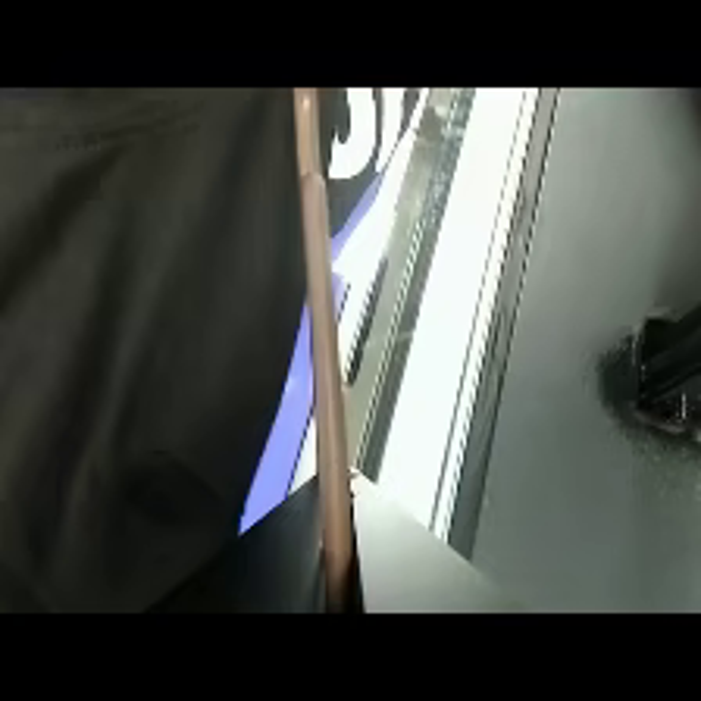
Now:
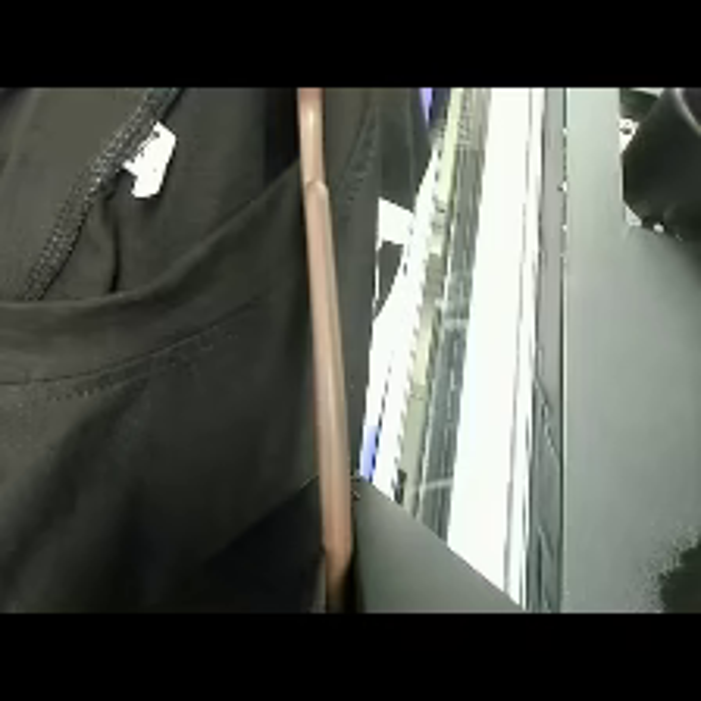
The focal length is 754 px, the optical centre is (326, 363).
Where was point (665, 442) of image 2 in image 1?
[629, 251]
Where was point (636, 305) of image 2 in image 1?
[625, 126]
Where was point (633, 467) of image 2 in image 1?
[595, 270]
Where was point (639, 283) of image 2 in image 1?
[631, 106]
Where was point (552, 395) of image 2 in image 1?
[529, 200]
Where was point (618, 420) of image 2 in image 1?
[588, 228]
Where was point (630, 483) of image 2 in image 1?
[590, 283]
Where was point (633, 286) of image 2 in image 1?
[625, 108]
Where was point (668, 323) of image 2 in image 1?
[652, 146]
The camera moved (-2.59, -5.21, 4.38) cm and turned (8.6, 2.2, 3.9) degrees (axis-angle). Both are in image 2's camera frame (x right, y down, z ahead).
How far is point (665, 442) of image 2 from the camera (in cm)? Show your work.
Match in image 1: (629, 251)
Lens distortion: small
With the camera's turn undone = (629, 251) rotated by (-8.6, -2.2, -3.9) degrees = (588, 347)
Parallax in y = 347 - 442 = -95 px
Pixels from centre = 347 - 363 = -16 px
Depth = (focal length * move down - pixels from centre * move ahead) / parallax = (754 * (-5.21) - (-16) * 4.38) / (-95) = (-3928.34 - (-70.08)) / (-95) = -3858.26 / (-95) = 40.6 cm
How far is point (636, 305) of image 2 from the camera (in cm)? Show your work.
Match in image 1: (625, 126)
Lens distortion: small
With the camera's turn undone = (625, 126) rotated by (-8.6, -2.2, -3.9) degrees = (570, 230)
Parallax in y = 230 - 305 = -75 px
Pixels from centre = 230 - 363 = -133 px
Depth = (focal length * move down - pixels from centre * move ahead) / parallax = (754 * (-5.21) - (-133) * 4.38) / (-75) = (-3928.34 - (-582.54)) / (-75) = -3345.8 / (-75) = 44.6 cm
